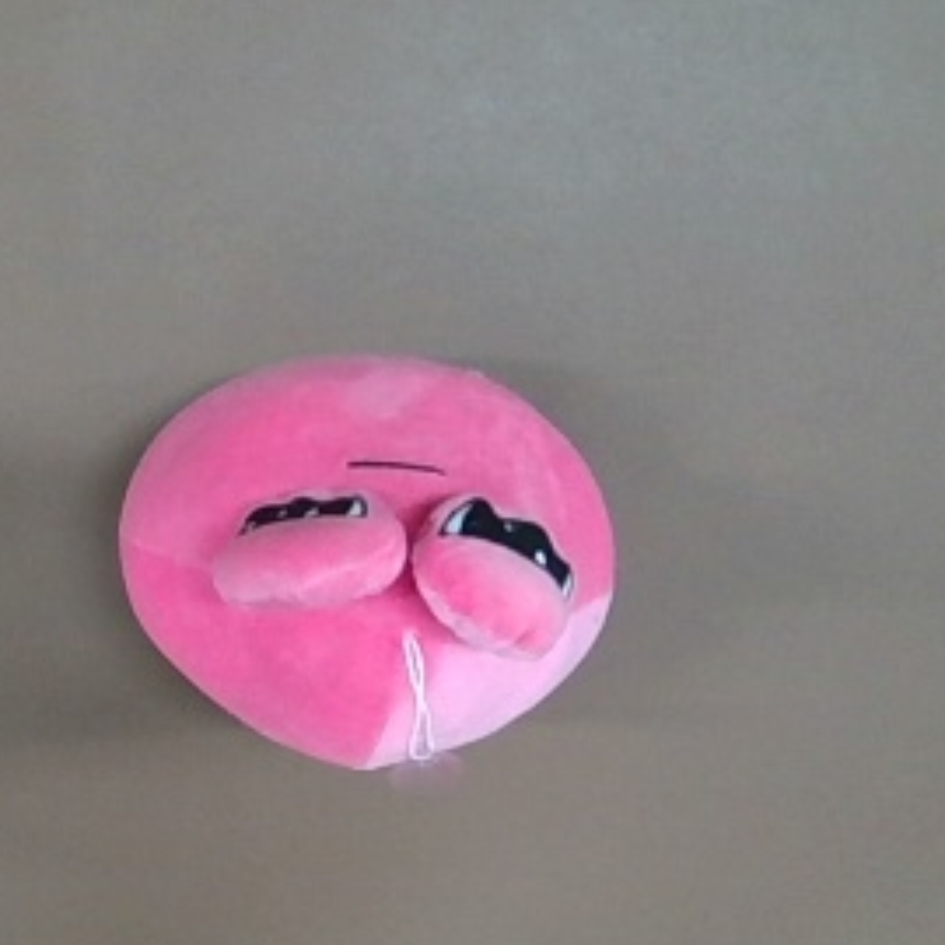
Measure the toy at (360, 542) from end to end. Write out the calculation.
Physical size ≈ 16.8 cm
Edges: (211, 393), (528, 710)
Apparent size = √((528 − 211)² + (710 − 393)²) = 448 px
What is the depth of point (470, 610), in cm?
42.5
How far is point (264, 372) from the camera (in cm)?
52.2
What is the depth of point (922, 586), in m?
0.591
